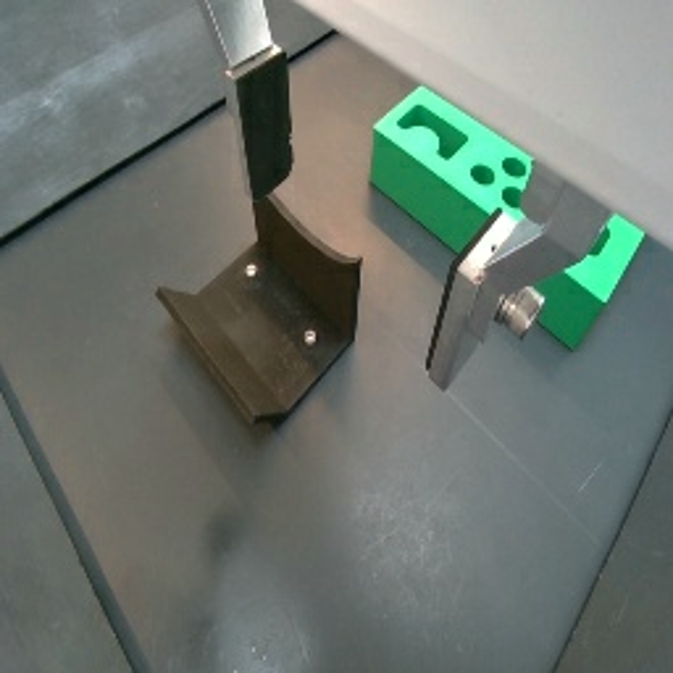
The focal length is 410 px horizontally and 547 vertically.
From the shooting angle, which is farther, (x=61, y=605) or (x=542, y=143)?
(x=61, y=605)

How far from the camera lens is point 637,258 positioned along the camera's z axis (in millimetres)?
387

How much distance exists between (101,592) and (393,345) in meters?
0.246

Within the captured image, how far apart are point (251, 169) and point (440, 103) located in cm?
32.1

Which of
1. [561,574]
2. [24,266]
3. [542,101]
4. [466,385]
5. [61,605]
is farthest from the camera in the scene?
[24,266]

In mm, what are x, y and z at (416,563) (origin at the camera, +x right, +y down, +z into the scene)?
(58, 112, 269)

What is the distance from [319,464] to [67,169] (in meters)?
0.339

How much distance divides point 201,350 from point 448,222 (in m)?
0.235

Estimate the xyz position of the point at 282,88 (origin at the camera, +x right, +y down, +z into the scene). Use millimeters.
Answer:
(-17, -68, 148)

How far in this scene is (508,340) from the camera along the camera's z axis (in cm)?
34.6

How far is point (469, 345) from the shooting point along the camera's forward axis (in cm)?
12.2

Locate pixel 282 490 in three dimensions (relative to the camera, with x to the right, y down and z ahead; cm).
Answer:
(-3.3, 8.2, 29.0)

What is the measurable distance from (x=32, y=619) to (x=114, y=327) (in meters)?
0.177

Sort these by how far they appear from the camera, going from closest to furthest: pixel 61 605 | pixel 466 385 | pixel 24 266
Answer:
pixel 61 605 < pixel 466 385 < pixel 24 266

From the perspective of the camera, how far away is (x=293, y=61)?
53.1 cm

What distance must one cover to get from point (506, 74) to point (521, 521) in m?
0.269

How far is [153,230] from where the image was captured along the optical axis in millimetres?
398

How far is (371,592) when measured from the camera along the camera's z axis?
0.857 ft

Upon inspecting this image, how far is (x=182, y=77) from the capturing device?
0.460 metres

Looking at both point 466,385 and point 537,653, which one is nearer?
point 537,653

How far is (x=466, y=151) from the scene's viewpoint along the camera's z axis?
0.377 meters

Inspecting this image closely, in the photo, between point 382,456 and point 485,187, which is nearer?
point 382,456

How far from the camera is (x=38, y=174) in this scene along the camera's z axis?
1.298ft
